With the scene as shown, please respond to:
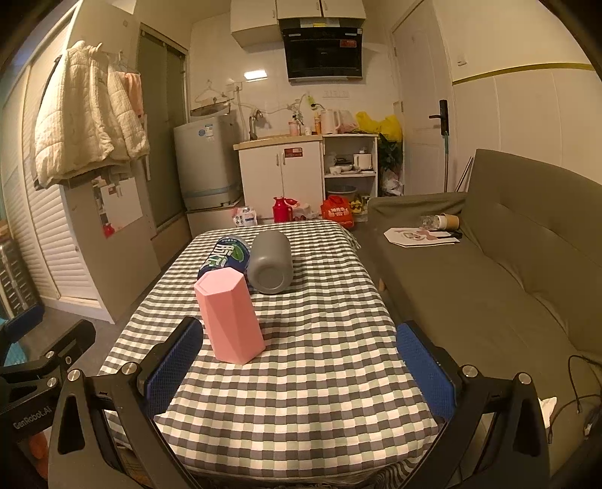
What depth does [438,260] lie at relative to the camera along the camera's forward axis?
0.777 meters

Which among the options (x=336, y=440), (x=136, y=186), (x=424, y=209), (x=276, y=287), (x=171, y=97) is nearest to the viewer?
(x=336, y=440)

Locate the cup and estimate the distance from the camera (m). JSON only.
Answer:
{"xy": [229, 316], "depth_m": 0.213}

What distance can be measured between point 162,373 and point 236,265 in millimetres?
288

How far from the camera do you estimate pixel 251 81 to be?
73.13 inches

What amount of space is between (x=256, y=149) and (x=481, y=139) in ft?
5.493

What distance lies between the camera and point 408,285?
0.681 meters

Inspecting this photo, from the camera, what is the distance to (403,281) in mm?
711

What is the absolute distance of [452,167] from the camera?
3.936 feet

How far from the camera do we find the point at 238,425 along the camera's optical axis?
0.166m

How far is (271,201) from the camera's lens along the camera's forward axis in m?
2.009

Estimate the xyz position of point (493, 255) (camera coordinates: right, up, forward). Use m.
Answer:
(0.814, -0.011, 0.731)

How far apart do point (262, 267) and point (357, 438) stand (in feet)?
0.824

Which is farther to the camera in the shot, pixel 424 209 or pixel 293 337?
pixel 424 209

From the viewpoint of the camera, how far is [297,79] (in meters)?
1.848

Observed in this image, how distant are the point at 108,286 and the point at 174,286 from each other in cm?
104.1

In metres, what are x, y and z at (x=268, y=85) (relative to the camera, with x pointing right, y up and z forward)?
(-0.323, 1.683, 1.882)
